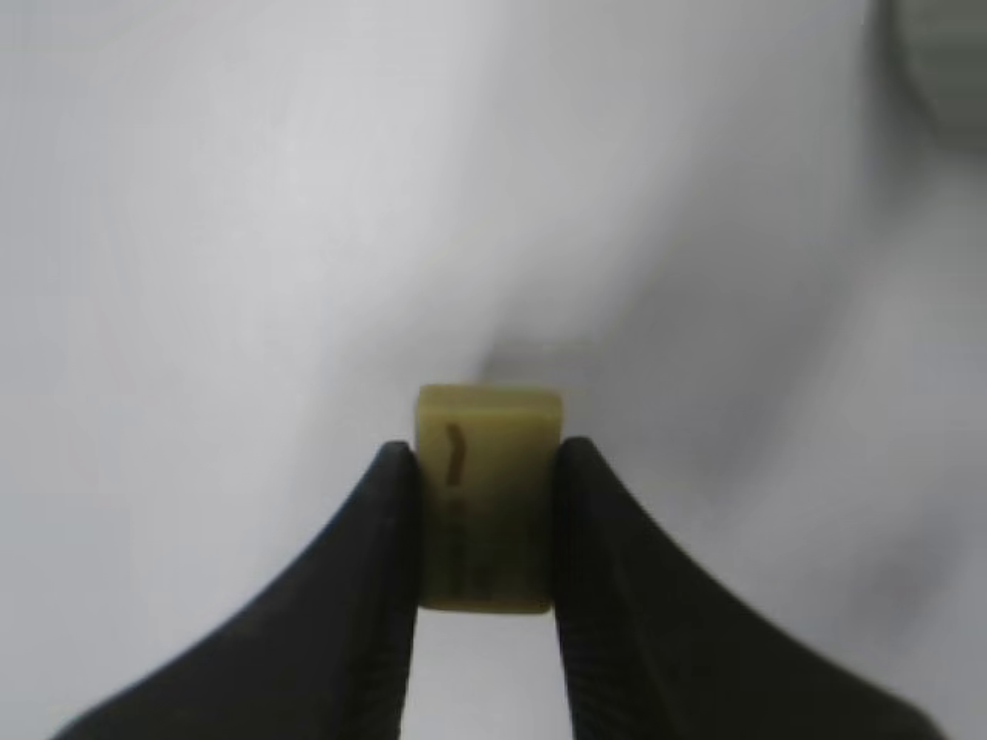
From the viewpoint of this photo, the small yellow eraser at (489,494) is 10.6 cm away.
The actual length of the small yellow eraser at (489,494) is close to 3.3 cm.
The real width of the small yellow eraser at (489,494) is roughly 1.8 cm.
